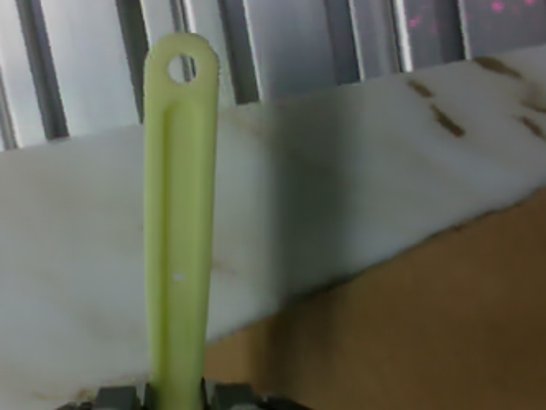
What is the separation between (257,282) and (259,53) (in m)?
0.092

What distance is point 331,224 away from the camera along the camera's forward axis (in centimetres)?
30.2

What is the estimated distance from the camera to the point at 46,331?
0.307 meters

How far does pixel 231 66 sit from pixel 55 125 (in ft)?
0.249

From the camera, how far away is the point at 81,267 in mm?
304

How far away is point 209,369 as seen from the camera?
0.306 m

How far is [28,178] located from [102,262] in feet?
0.152

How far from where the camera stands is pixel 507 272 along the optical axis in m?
0.301

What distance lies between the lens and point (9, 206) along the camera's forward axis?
0.299 metres

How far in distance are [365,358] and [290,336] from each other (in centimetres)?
3.1

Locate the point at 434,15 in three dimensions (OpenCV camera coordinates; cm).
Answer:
(6.1, -7.2, 29.2)

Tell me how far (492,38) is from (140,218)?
0.153m

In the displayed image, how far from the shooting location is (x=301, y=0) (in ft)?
0.953

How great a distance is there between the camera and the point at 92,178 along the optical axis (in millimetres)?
299

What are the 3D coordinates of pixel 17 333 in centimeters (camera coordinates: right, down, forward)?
(-10.8, 5.5, 30.7)

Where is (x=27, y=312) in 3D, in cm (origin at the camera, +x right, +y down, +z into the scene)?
(-10.4, 4.5, 30.6)

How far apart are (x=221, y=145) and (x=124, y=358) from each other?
0.323 feet

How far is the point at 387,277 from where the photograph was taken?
0.301 m
